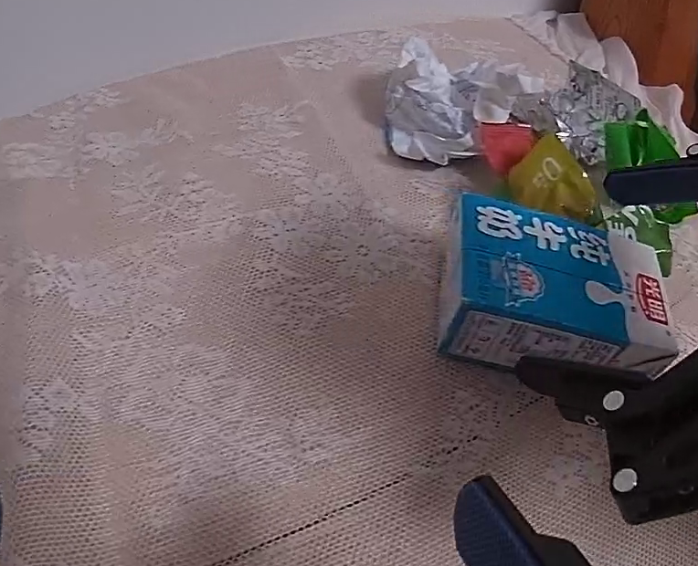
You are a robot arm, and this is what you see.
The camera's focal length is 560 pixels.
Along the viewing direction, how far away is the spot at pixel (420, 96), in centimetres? The spot at pixel (420, 96) sits about 31.0 cm away.
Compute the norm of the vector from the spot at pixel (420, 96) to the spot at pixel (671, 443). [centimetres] The distance is about 23.4 cm.
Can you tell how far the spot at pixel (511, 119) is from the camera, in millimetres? 315 mm from the camera.
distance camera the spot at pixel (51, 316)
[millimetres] The depth is 218 mm.
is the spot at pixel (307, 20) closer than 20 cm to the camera no
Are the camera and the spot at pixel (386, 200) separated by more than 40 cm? no
